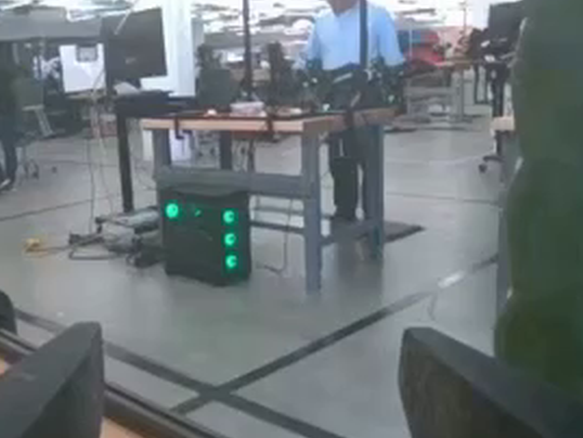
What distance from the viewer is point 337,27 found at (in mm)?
3801

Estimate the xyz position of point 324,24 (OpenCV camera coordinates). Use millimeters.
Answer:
(157, -1020, 3814)

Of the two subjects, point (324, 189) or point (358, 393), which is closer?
point (358, 393)

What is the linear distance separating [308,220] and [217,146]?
79.2 cm

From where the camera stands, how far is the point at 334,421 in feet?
7.479

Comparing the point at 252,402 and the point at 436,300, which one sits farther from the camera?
the point at 436,300

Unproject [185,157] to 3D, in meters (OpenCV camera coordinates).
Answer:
(-0.653, -0.374, 4.255)

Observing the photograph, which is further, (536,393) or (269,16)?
(269,16)

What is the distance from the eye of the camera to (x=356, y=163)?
406.9 centimetres

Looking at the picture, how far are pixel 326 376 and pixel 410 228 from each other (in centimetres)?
202.0

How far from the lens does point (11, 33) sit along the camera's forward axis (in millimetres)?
4709

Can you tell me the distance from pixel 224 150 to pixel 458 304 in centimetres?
148.7

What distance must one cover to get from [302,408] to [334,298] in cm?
111.2

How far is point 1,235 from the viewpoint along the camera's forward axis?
4410 mm

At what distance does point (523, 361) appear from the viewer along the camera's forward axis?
18.0 centimetres

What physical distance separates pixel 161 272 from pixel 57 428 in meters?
4.004

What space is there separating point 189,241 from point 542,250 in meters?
3.624

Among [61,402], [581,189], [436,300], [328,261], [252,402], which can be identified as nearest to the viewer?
[61,402]

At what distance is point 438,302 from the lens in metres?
3.347

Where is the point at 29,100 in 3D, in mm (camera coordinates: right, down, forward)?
(-1832, -829, 4750)

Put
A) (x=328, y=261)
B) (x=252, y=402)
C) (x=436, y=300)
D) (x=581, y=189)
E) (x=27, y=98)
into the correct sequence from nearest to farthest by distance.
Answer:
1. (x=581, y=189)
2. (x=252, y=402)
3. (x=436, y=300)
4. (x=328, y=261)
5. (x=27, y=98)

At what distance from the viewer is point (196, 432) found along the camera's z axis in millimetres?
510

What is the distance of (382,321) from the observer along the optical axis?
3.132 metres
